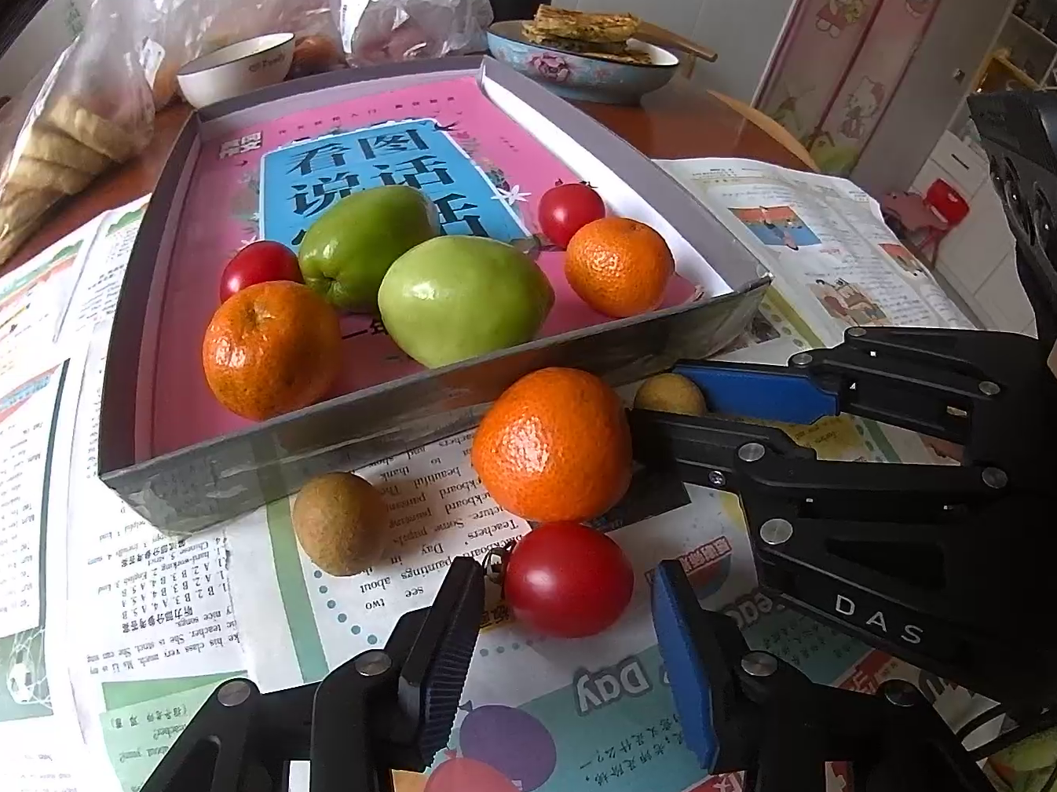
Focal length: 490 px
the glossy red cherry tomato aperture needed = 33 mm.
